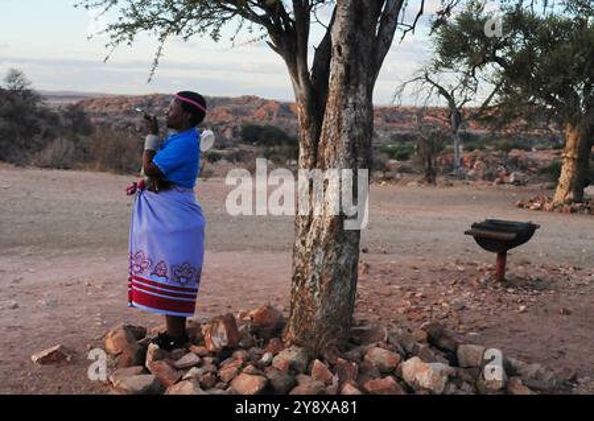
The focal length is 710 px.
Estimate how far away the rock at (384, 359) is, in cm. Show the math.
Opposite edges: (364, 354), (398, 365)
Physical size: about 21.0 cm
Size in pixels = sqrt((398 - 364)^2 + (365 - 354)^2) = 36 px
Distance from the camera = focal length * physical size / size in pixels = 710 * 21.0 / 36 = 414.2 cm
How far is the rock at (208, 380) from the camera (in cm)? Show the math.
Opposite edges: (199, 380), (217, 380)
Physical size: about 10.0 cm
Size in pixels = 217 - 199 = 18 px
Distance from the camera = focal length * physical size / size in pixels = 710 * 10.0 / 18 = 394.4 cm
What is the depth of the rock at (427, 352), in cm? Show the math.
Opposite edges: (414, 347), (448, 364)
Physical size: about 23.4 cm
Size in pixels = sqrt((448 - 414)^2 + (364 - 347)^2) = 38 px
Distance from the camera = focal length * physical size / size in pixels = 710 * 23.4 / 38 = 437.2 cm
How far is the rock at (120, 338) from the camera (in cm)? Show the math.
Opposite edges: (105, 349), (131, 330)
Physical size: about 19.6 cm
Size in pixels = sqrt((131 - 105)^2 + (349 - 330)^2) = 32 px
Distance from the camera = focal length * physical size / size in pixels = 710 * 19.6 / 32 = 434.9 cm
